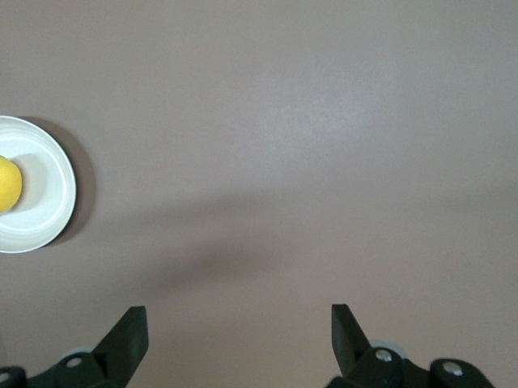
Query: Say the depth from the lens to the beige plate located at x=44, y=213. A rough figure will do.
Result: 470 millimetres
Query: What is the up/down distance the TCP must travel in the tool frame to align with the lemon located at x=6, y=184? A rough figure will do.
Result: 43 millimetres up
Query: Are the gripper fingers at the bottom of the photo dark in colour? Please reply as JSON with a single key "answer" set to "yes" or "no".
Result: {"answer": "yes"}
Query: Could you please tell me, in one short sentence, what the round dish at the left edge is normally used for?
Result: It is normally used for holding or serving food.
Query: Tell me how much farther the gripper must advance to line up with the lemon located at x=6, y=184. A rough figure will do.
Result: 279 millimetres
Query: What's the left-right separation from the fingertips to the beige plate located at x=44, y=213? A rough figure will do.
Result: 314 millimetres left
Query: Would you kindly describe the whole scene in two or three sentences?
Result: A white dish with a yellow, lemon-like object on it sits at the left edge of a plain greyish-beige surface, partly cut off by the frame. Two black gripper fingers with visible screws reach in from the bottom of the picture. The rest of the surface is empty apart from soft shadows and a faint sheen.
